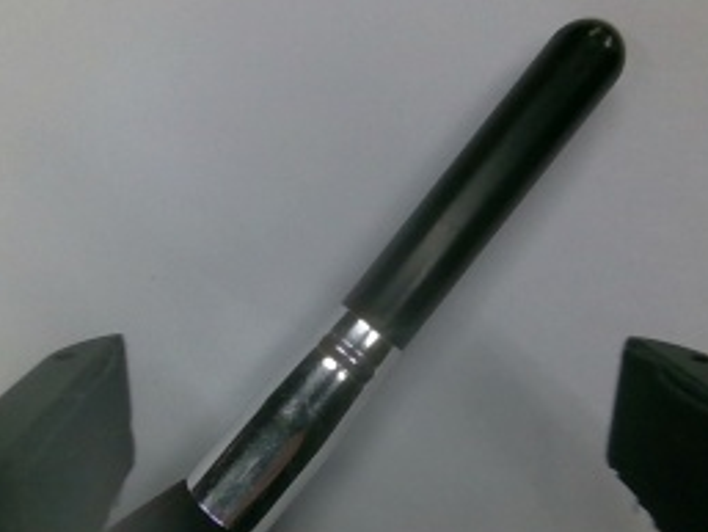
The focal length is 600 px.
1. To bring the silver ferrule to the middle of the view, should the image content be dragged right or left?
right
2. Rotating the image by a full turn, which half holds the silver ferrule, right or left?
left
